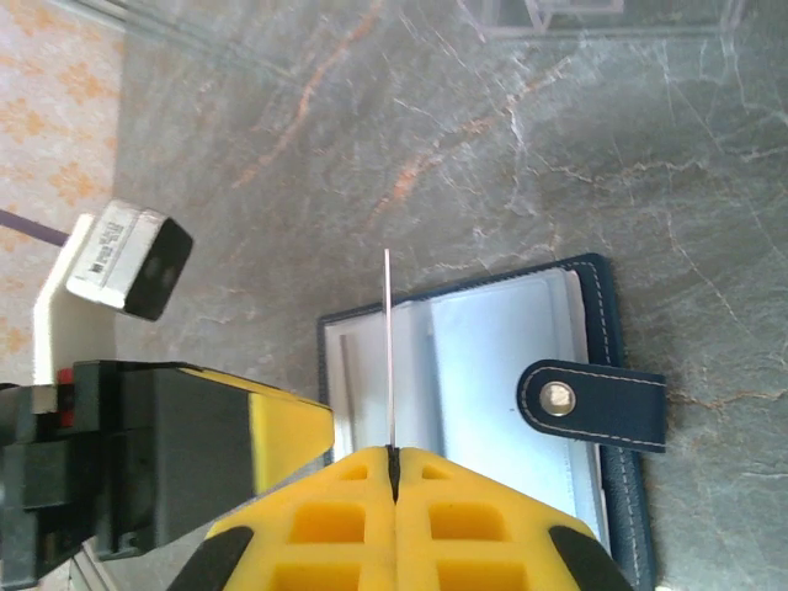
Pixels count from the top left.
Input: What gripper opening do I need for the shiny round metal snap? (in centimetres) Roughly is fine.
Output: 1 centimetre.
